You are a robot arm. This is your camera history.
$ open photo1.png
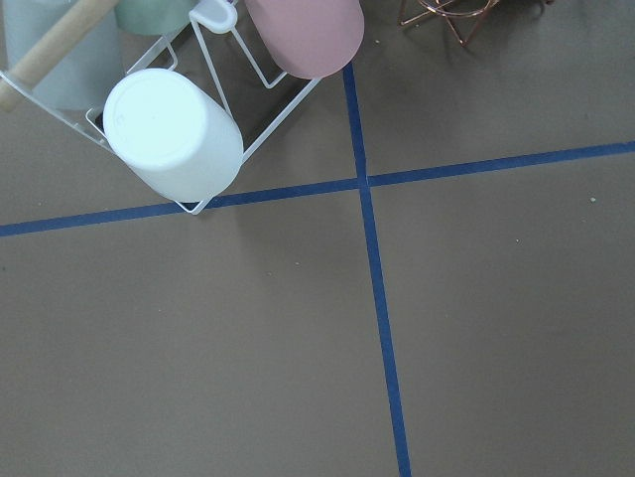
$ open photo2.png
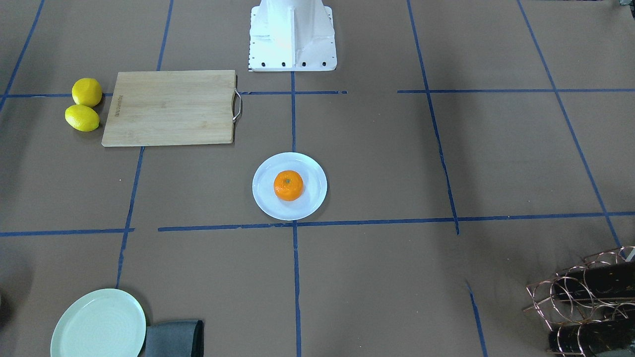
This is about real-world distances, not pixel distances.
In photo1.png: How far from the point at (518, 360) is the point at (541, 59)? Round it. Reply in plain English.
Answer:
Close to 0.27m.
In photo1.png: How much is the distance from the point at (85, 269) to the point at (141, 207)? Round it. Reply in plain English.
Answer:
approx 0.07m
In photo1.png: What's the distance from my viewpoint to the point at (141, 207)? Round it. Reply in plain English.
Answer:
Estimated at 0.41m.
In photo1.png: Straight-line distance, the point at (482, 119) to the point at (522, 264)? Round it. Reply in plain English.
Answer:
Straight line: 0.13m.
